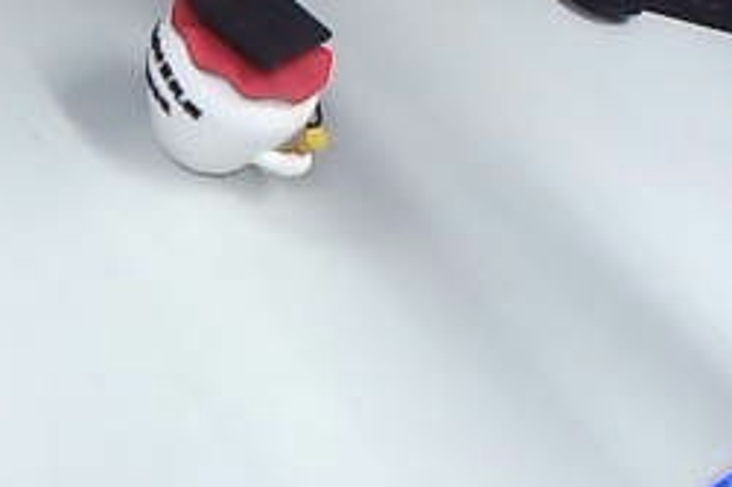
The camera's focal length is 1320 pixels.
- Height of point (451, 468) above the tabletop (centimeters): 0.0
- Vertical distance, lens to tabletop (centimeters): 26.6
